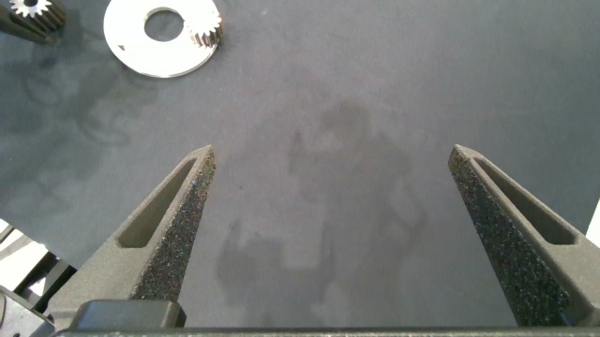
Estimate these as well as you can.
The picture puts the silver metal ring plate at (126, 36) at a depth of 15 inches.
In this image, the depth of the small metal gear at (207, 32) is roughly 14 inches.
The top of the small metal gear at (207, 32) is 1 inch above the work surface.
